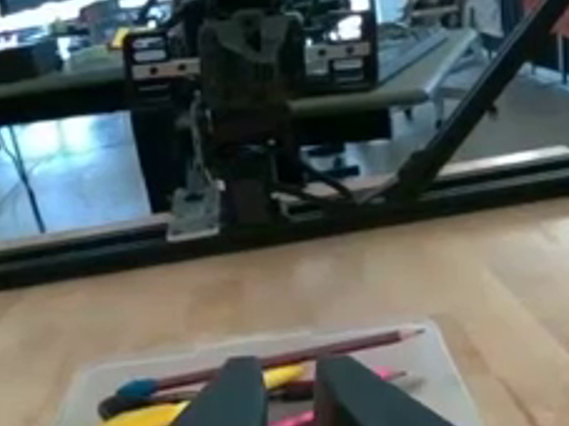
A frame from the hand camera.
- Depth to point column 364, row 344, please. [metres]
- 0.524m, roughly.
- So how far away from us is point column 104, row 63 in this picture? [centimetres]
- Estimated at 128.3cm.
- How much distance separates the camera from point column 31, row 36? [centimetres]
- About 131.3cm from the camera.
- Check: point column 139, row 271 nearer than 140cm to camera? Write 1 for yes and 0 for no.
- 1
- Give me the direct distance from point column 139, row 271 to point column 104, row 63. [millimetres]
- Roughly 619mm.
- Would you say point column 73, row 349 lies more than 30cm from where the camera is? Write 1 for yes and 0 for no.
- 1
